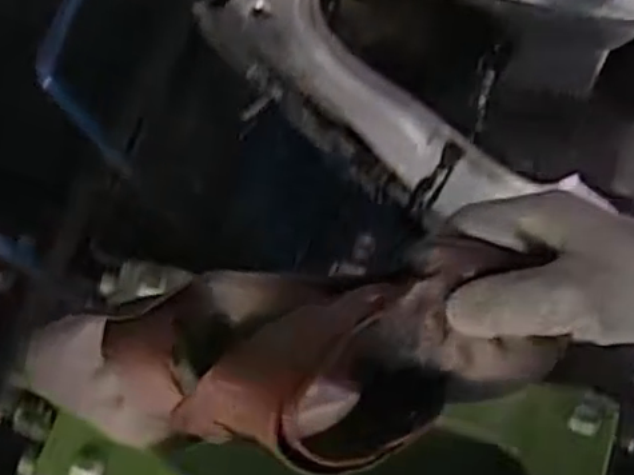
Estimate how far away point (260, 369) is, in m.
0.38
